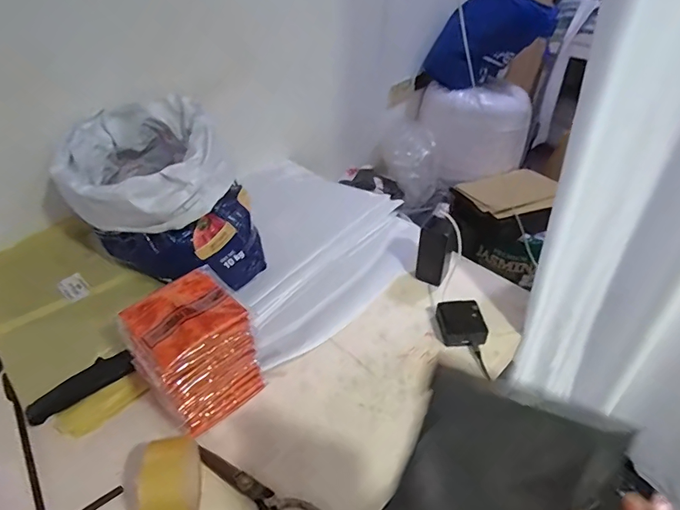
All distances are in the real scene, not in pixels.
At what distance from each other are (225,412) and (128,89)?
60.4 cm

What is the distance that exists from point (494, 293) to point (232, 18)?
83.7cm

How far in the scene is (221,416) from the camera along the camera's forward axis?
650 mm

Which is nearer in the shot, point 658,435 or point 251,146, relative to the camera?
point 658,435

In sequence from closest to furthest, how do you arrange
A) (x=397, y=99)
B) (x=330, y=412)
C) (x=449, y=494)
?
(x=449, y=494) < (x=330, y=412) < (x=397, y=99)

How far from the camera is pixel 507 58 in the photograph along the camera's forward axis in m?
1.502

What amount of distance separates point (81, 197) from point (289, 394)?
435mm

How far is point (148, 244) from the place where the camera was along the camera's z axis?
0.757m

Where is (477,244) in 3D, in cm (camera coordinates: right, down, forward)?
(47.5, -3.6, 152.0)

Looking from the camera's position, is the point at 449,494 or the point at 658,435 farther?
the point at 658,435

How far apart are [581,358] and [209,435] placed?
0.685 metres

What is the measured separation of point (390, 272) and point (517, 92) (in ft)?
3.178

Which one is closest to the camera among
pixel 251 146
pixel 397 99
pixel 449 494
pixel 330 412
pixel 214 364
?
pixel 449 494

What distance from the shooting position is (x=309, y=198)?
115.3 centimetres

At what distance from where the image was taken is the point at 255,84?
49.38 inches

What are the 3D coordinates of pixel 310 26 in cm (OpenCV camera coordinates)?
(-8.7, -67.0, 128.5)

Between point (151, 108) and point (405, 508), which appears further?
point (151, 108)

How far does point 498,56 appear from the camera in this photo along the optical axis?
148.4 centimetres

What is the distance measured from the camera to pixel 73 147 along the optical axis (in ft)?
2.546

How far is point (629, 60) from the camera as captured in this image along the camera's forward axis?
536 millimetres

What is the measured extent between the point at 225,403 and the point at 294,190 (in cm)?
64.7

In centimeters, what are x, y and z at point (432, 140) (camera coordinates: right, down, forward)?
(33.2, -41.2, 157.2)

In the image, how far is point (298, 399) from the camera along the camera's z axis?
2.252 ft
